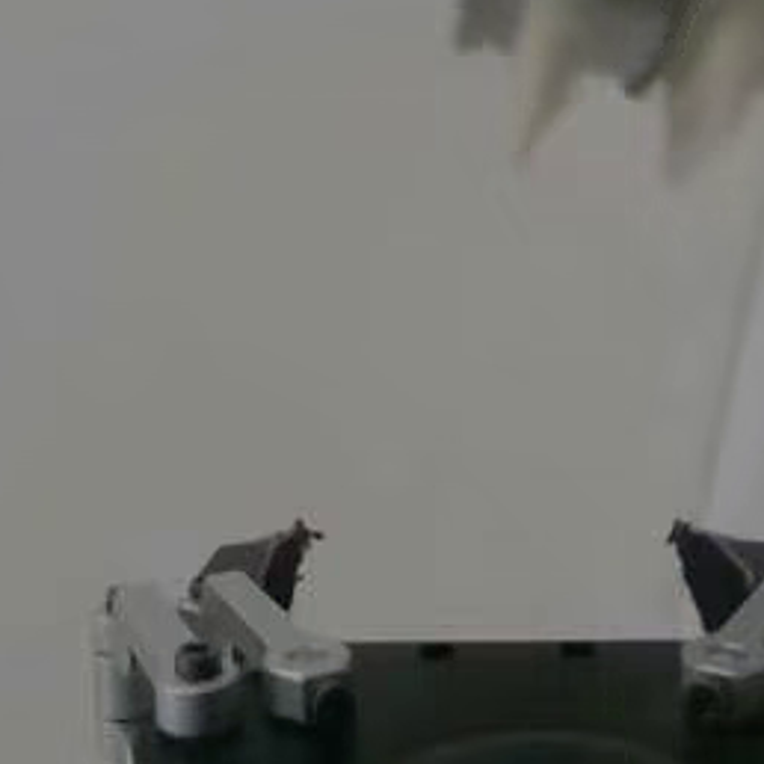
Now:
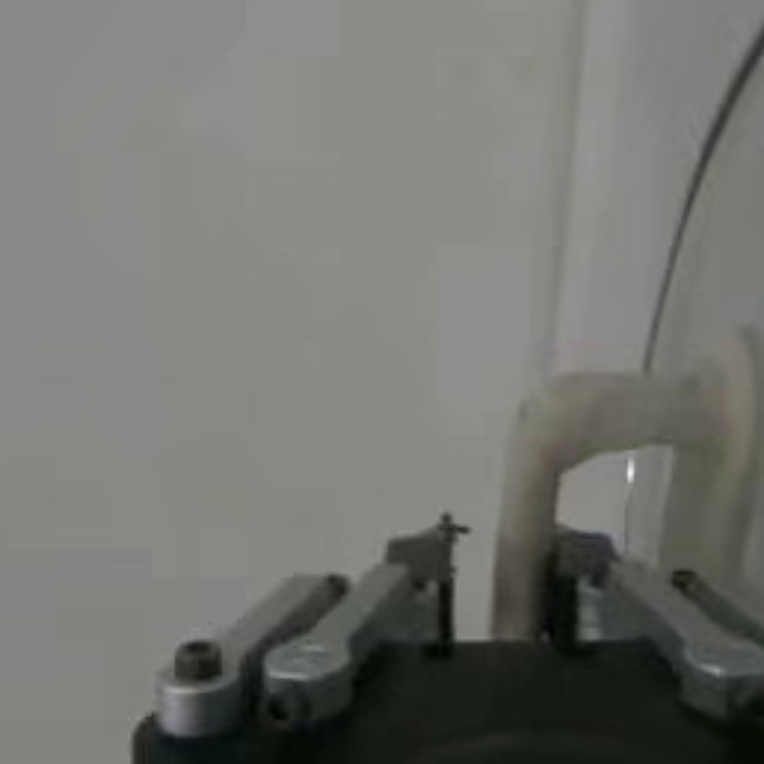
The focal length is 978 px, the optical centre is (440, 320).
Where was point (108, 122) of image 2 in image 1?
[378, 277]
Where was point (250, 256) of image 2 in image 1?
[469, 397]
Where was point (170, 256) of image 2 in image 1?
[407, 388]
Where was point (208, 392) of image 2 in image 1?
[417, 503]
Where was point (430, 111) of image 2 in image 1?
[628, 301]
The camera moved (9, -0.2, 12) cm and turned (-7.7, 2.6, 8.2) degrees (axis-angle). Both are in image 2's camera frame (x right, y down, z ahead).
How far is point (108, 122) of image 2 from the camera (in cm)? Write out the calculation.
Match in image 1: (378, 277)
Lens distortion: small
Without the rotation = (378, 277) rotated by (7.7, -2.6, -8.2) degrees = (317, 156)
Shift in x = 317 − 108 = 209 px
Pixels from centre = 317 − 440 = -123 px
Depth = (focal length × move right − pixels from centre × move ahead) ÷ shift = (978 × 9 − (-123) × 12) ÷ 209 = (8802 − (-1476)) ÷ 209 = 10278 ÷ 209 = 49.2 cm
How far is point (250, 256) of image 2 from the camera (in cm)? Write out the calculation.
Match in image 1: (469, 397)
Lens distortion: small
Without the rotation = (469, 397) rotated by (7.7, -2.6, -8.2) degrees = (426, 264)
Shift in x = 426 − 250 = 176 px
Pixels from centre = 426 − 440 = -14 px
Depth = (focal length × move right − pixels from centre × move ahead) ÷ shift = (978 × 9 − (-14) × 12) ÷ 176 = (8802 − (-168)) ÷ 176 = 8970 ÷ 176 = 51.0 cm
